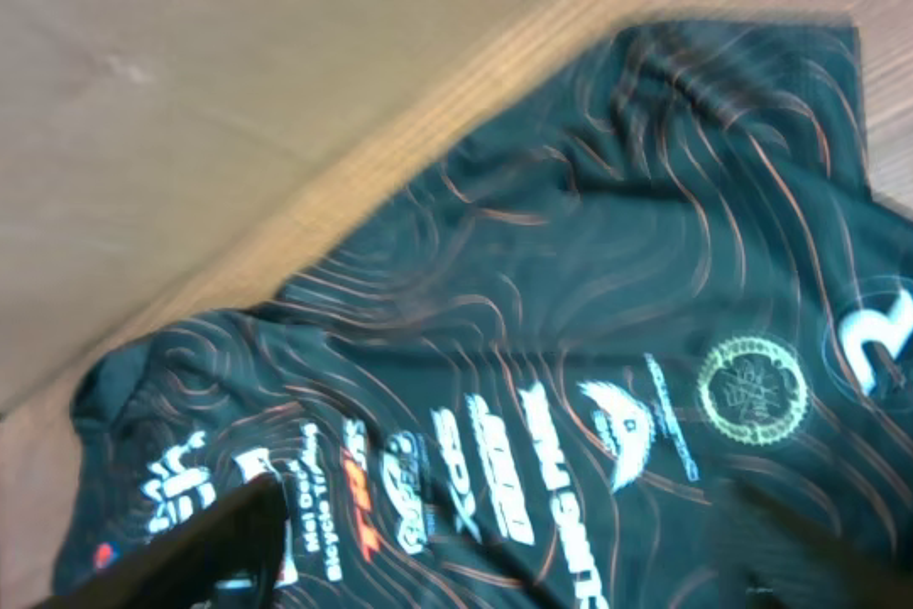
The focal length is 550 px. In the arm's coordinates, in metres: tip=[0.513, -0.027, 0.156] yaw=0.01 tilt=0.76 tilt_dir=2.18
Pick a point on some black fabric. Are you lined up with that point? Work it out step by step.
Black fabric: pixel (631, 315)
Spot straight below the gripper: (677, 443)
Error right in the image ≈ -0.018 m
Error up in the image ≈ 0.057 m
Image right, in the arm's axes = (cos(yaw), sin(yaw)) = (cos(0.01), sin(0.01)) = (1.000, 0.010)
Image up, in the arm's axes = (-sin(yaw), cos(yaw)) = (-0.010, 1.000)
Move = error right × image right + error up × image up = -0.018 × (1.000, 0.010) + 0.057 × (-0.010, 1.000) = (-0.019, 0.057) m
Goal = tip + move = (0.513, -0.027) + (-0.019, 0.057) = (0.494, 0.030) m
Length of the move = √((-0.019)² + 0.057²) = 0.060 m
Lined up (within 0.02 m)? 0.060 ≥ 0.02, so no
